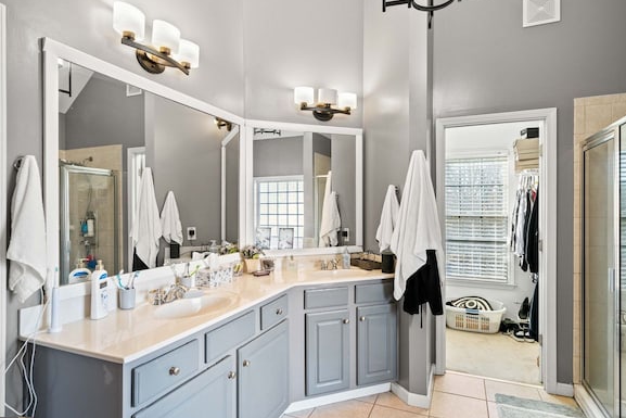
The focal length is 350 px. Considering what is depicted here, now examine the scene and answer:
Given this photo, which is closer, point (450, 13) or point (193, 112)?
point (193, 112)

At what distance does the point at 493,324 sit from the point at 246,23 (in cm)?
396

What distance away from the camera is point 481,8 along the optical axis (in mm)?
2905

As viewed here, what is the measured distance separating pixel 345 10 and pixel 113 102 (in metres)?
2.19

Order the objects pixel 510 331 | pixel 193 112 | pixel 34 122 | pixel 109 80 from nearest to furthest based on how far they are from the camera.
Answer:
pixel 34 122 < pixel 109 80 < pixel 193 112 < pixel 510 331

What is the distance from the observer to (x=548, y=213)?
2.72 metres

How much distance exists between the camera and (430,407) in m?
2.53

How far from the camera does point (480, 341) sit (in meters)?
3.77

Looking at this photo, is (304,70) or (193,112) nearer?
(193,112)

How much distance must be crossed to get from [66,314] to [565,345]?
10.8 ft

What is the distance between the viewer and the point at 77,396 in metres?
1.33

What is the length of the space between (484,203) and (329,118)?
2548mm

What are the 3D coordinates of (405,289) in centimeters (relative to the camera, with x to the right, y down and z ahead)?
(65, 56, 248)

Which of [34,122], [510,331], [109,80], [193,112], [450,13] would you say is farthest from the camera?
[510,331]

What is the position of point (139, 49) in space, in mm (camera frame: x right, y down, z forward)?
(-969, -890, 1957)

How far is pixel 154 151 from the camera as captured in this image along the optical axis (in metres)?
2.16

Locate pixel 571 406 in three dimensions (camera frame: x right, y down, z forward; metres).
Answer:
(1.87, 1.43, 2.55)

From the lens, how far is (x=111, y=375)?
126cm

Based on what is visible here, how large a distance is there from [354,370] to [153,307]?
1.50 meters

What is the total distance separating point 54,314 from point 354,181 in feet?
7.47

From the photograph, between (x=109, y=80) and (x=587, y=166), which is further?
(x=587, y=166)

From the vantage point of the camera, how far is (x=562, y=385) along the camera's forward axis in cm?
270

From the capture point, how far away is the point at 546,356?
275 cm
